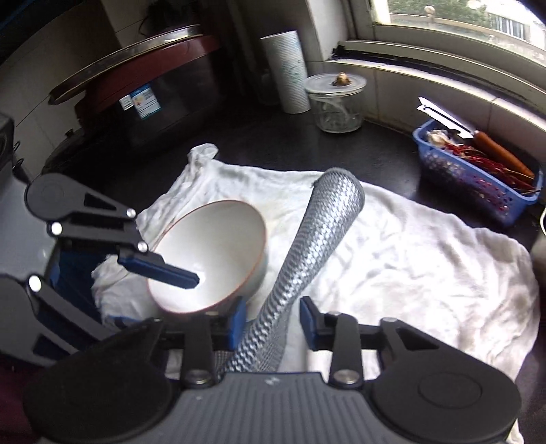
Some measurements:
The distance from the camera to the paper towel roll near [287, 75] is 421 millimetres.
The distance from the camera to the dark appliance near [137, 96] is 391 millimetres.
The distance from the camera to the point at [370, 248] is 232 millimetres.
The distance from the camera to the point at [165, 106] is 442 millimetres.
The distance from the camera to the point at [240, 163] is 400 millimetres.
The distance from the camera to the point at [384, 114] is 365 millimetres.
